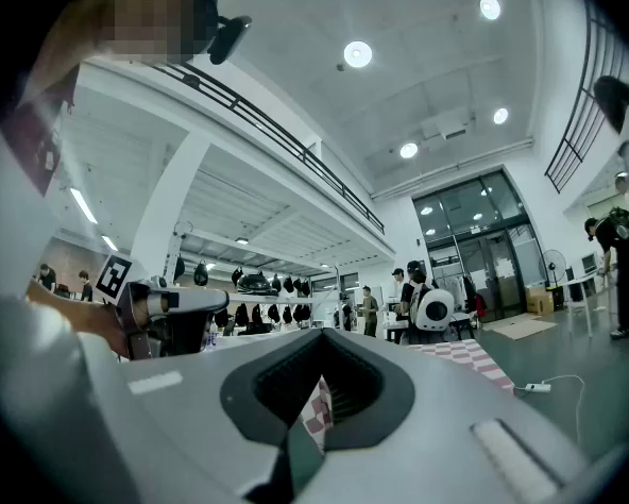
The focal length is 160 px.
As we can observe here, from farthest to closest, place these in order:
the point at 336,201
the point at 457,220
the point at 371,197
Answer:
the point at 371,197 > the point at 457,220 > the point at 336,201

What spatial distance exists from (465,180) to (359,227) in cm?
440.0

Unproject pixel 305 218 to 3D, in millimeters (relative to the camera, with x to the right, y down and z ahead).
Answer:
(-163, -595, 2809)

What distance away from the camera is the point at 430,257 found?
161.11 inches

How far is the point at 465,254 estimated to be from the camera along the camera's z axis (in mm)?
3408

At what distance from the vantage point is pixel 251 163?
142.9cm

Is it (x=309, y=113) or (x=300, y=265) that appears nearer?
(x=300, y=265)

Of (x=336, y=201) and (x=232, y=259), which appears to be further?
(x=336, y=201)

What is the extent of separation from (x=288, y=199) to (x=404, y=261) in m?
4.02

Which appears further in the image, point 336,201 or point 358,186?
point 358,186

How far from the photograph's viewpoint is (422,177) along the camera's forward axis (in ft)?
13.41

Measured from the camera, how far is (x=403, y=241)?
456.2 centimetres

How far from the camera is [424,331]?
124.4 cm

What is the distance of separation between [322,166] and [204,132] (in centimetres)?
218.9

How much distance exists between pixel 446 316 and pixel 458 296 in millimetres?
3366

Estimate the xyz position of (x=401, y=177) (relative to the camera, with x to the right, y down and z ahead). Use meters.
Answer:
(3.022, -2.665, 4.878)

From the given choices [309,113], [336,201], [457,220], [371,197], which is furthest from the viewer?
[371,197]

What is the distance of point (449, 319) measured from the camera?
38.94 inches

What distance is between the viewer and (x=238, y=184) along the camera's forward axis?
195.6cm

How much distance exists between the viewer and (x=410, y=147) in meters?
3.33

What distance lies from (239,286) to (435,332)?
184.5 centimetres

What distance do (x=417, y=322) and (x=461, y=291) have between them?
3.40m

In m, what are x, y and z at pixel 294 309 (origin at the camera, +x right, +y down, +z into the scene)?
(-0.288, 0.831, 2.225)
